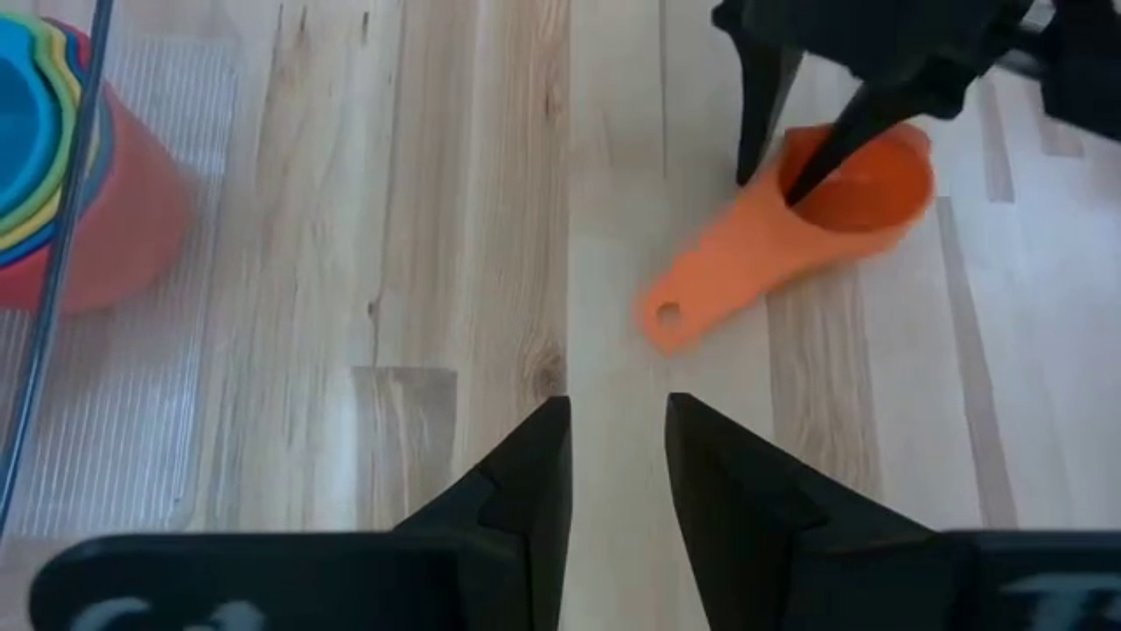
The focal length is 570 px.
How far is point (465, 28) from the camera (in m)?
0.26
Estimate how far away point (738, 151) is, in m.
0.25
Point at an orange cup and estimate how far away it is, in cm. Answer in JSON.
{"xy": [768, 242], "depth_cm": 22.5}
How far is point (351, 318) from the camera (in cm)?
22.6
